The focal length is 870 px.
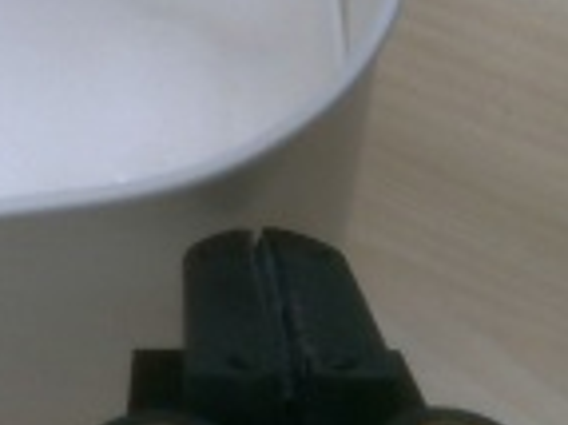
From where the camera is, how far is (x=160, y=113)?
0.882 feet

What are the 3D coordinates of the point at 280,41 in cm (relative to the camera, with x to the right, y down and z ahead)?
(-0.2, -5.4, 28.0)

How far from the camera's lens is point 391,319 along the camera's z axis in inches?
9.51

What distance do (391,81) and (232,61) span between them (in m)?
0.050

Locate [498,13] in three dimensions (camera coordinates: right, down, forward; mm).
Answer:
(67, -64, 290)

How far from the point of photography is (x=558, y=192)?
260mm

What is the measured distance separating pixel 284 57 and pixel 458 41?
0.184 feet

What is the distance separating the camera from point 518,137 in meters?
0.268

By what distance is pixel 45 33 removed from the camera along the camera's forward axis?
28.2 centimetres

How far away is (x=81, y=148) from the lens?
263 mm

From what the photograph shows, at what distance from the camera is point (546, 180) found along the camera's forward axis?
262mm

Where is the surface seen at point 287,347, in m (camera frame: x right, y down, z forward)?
(0.000, 0.013, 0.083)

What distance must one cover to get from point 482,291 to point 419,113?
60 millimetres

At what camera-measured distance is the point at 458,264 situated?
24.9 cm

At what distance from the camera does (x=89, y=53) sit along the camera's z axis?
27.9cm
